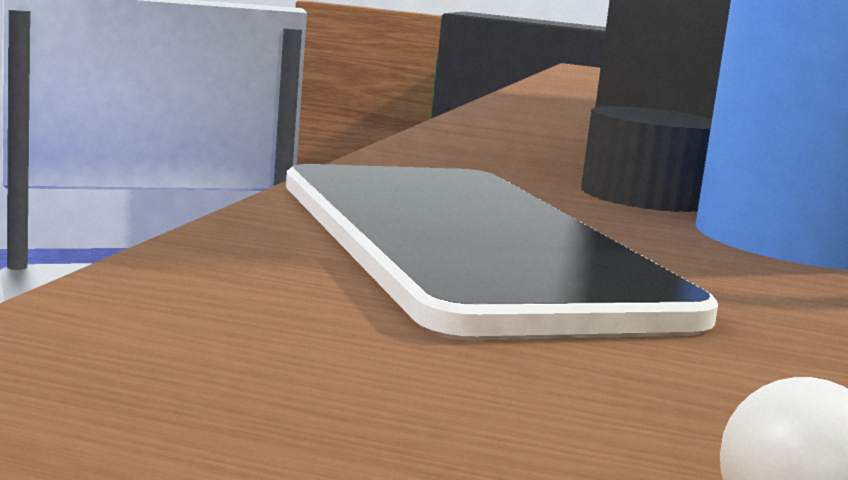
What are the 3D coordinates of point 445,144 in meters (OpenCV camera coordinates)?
(0.010, -0.042, 0.502)

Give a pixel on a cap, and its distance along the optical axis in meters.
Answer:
(646, 157), 0.401 meters

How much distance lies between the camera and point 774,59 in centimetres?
34.2

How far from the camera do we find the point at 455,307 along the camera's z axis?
24.3cm

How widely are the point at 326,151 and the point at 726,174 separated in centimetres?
254.2

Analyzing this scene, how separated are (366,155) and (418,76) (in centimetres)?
233.9

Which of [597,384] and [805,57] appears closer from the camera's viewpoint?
[597,384]

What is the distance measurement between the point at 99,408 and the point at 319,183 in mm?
168

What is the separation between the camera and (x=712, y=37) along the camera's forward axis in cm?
47.7

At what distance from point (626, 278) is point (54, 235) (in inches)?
129.18

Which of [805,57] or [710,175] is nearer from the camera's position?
[805,57]

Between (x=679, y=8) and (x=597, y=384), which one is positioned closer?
(x=597, y=384)

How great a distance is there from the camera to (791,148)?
34.1 centimetres

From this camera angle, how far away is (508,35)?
2.17 m

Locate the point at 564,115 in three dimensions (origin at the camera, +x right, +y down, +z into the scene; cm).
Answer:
(8.0, -7.1, 64.3)

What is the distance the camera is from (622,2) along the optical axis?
20.45 inches

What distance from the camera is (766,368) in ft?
0.81

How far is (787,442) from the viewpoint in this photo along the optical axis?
0.16 m
